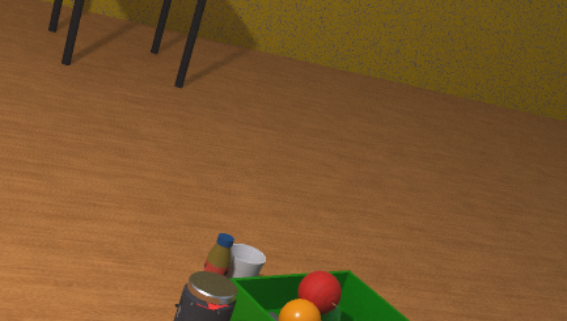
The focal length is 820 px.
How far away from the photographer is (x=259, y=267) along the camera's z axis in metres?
1.519

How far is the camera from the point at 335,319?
1508 mm

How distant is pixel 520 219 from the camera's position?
2.593m

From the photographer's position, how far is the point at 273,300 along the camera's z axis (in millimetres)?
1532

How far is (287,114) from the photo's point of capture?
288.1 centimetres

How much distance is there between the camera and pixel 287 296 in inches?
61.08

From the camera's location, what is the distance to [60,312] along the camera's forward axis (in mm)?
1315
